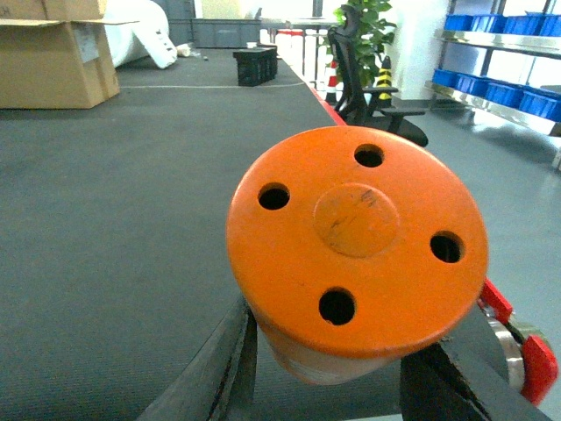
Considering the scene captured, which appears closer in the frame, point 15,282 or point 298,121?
point 15,282

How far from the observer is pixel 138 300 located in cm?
39.9

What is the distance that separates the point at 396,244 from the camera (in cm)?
6.3

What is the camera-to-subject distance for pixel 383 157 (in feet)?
0.229

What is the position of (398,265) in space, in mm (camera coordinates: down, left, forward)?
(8, -20, 62)

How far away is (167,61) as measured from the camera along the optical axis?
182.7 cm

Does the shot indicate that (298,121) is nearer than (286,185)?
No

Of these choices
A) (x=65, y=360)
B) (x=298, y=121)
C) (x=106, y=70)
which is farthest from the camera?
(x=106, y=70)

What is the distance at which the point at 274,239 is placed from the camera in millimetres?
64

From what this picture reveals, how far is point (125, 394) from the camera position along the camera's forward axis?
0.312 m

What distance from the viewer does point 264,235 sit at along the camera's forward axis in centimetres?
6.4

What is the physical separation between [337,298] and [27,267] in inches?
20.11

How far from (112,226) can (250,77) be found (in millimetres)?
1099

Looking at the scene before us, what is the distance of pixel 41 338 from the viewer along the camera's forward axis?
353mm

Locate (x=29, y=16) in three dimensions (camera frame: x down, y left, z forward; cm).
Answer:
(-57.9, 73.5, 100.3)

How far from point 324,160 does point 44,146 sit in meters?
0.979

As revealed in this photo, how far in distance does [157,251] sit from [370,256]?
0.460 m

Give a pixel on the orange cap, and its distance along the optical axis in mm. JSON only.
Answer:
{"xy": [358, 242], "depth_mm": 62}
